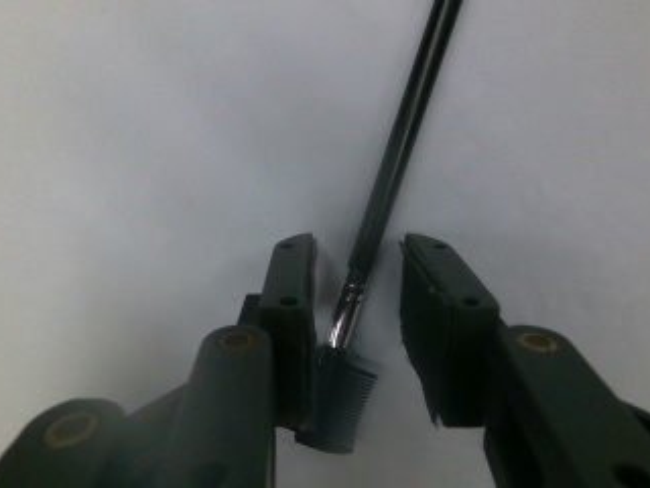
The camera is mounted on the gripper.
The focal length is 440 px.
> Which has the larger distance to the camera, pixel x=340, y=143 or pixel x=5, y=381?
Pixel x=5, y=381 is the farther one.
> Depth of the thin black brush at x=399, y=153 from the viewer (m)?
Somewhere near 0.100 meters.
> the depth at pixel x=66, y=281 (m)?
Looks like 0.121 meters.
> Need depth of pixel x=388, y=84 from the camera. Answer in m.
That's 0.100 meters.
> Answer this for the image: pixel x=478, y=364 closer to the camera than pixel x=632, y=129? True or false?
True
> How much distance lies between pixel x=388, y=84 and the thin black brush at x=399, y=153, point to point (m)?
Roughly 0.016 meters.
